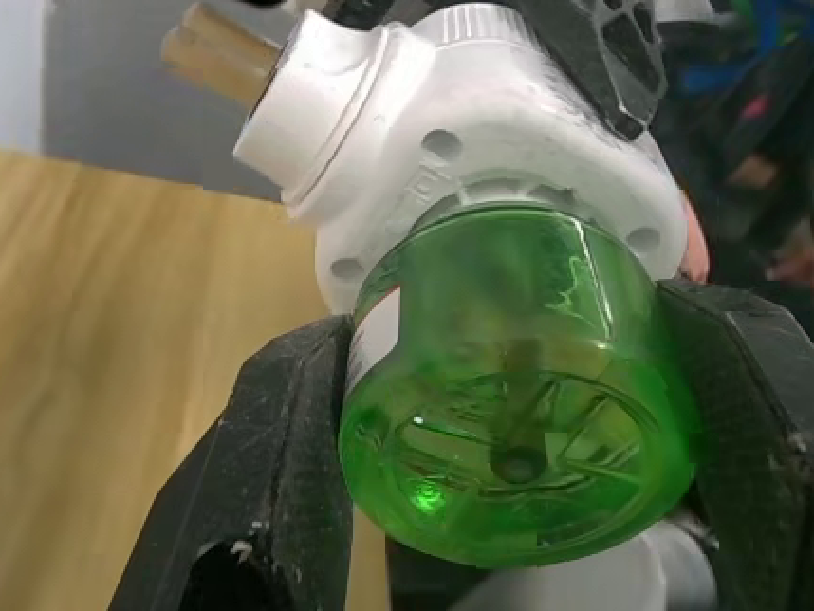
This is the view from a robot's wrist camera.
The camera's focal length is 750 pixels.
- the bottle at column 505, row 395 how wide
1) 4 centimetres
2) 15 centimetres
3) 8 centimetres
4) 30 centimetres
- 1
